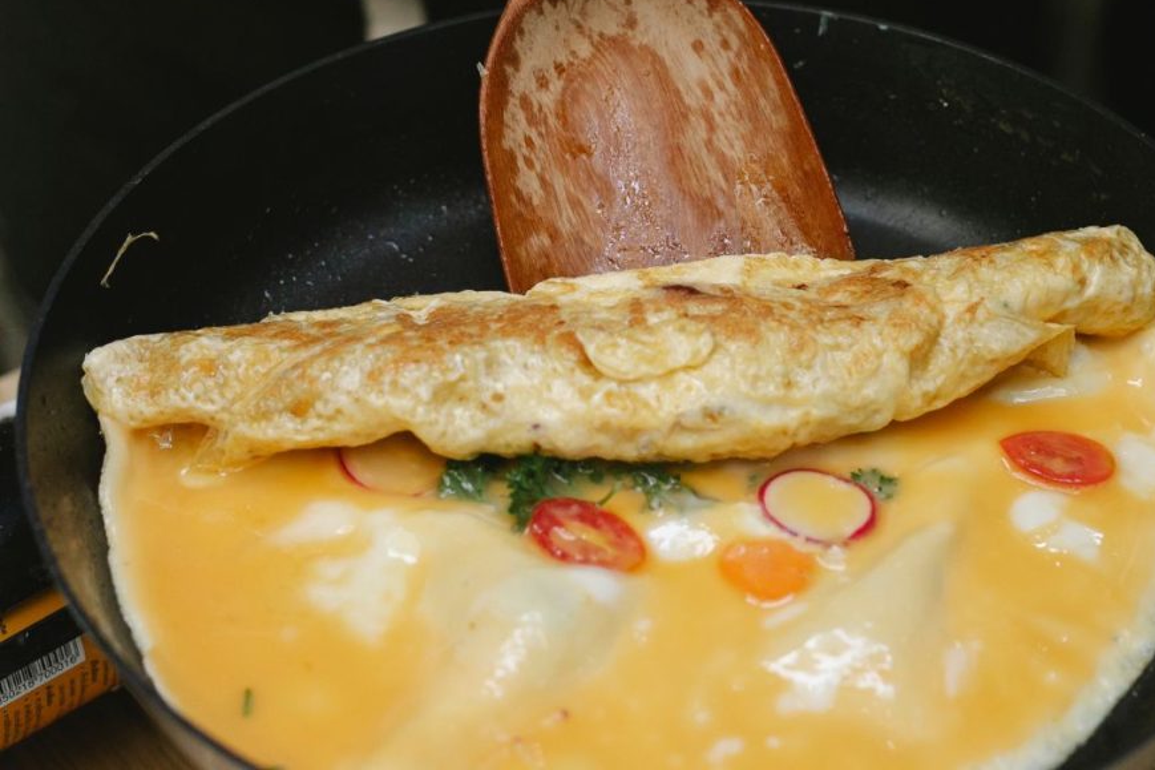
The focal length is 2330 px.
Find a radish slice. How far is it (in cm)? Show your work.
Location: (816, 504)
Opposite edges: (758, 492), (873, 519)
Span in pixels = √((873 − 758)² + (519 − 492)²) = 118 px
Real span ≈ 2.5 cm
Depth = focal length × real span / span in pixels = 2330 × 2.5 / 118 = 49.4 cm
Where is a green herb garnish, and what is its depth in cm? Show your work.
Location: (557, 480)
Opposite edges: (440, 480), (695, 494)
Span in pixels = √((695 − 440)² + (494 − 480)²) = 255 px
Real span ≈ 5.4 cm
Depth = focal length × real span / span in pixels = 2330 × 5.4 / 255 = 49.3 cm
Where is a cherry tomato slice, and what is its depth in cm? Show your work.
Location: (584, 535)
Opposite edges: (529, 516), (645, 555)
Span in pixels = √((645 − 529)² + (555 − 516)²) = 122 px
Real span ≈ 2.5 cm
Depth = focal length × real span / span in pixels = 2330 × 2.5 / 122 = 47.7 cm
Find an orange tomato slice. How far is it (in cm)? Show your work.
Location: (767, 568)
Opposite edges: (719, 561), (811, 575)
Span in pixels = √((811 − 719)² + (575 − 561)²) = 93 px
Real span ≈ 1.9 cm
Depth = focal length × real span / span in pixels = 2330 × 1.9 / 93 = 47.6 cm
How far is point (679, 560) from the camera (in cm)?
47.3
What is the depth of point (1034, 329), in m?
0.505
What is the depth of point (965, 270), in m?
0.517
